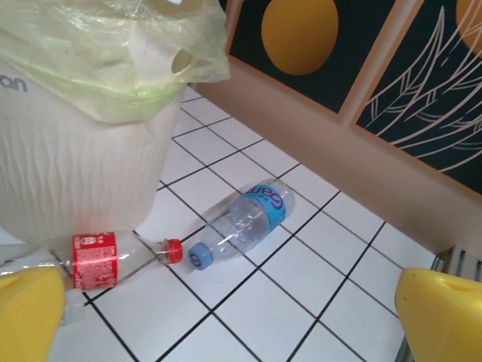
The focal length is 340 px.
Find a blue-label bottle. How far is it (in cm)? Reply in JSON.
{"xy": [248, 214], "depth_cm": 47.2}
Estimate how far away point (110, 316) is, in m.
0.374
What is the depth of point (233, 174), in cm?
63.7
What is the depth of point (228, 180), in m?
0.618
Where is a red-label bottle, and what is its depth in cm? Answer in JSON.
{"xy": [102, 258], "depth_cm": 36.3}
